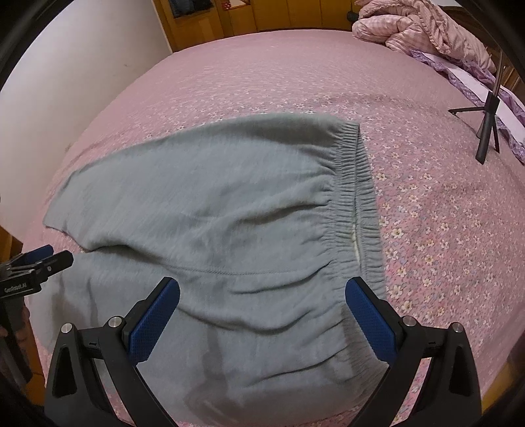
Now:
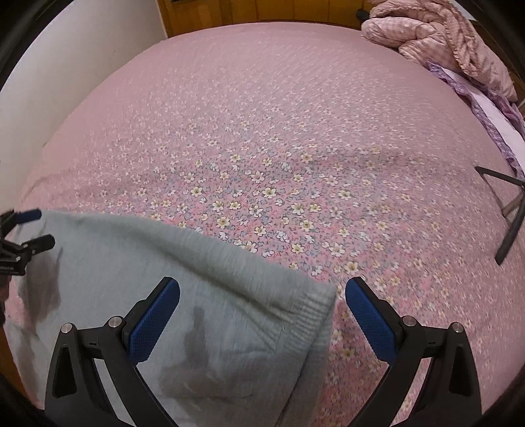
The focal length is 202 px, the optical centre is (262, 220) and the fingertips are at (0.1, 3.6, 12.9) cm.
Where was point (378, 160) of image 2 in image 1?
[369, 98]
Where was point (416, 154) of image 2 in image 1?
[395, 96]
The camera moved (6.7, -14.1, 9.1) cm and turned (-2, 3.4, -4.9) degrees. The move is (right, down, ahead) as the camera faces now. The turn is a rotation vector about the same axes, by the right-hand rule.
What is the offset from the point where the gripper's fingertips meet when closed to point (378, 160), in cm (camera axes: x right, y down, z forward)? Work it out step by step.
Same point in image 1: (369, 98)
Lens distortion: too large to triangulate
Estimated depth: about 18.9 cm
Right of the camera: about 12.8 cm
Down from the camera: about -6.6 cm
From the fingertips = (right, down, depth) - fingertips = (12.8, -6.6, 18.9) - (0.1, 3.6, 12.9) = (12.7, -10.2, 6.0) cm
Between the fingers? no
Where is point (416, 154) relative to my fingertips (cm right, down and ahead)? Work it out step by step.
Same point in image 1: (395, 96)
Lens distortion: too large to triangulate
Estimated depth: about 19.4 cm
Right of the camera: about 19.8 cm
Down from the camera: about -8.4 cm
From the fingertips = (right, down, depth) - fingertips = (19.8, -8.4, 19.4) - (0.1, 3.6, 12.9) = (19.7, -12.0, 6.5) cm
Between the fingers? no
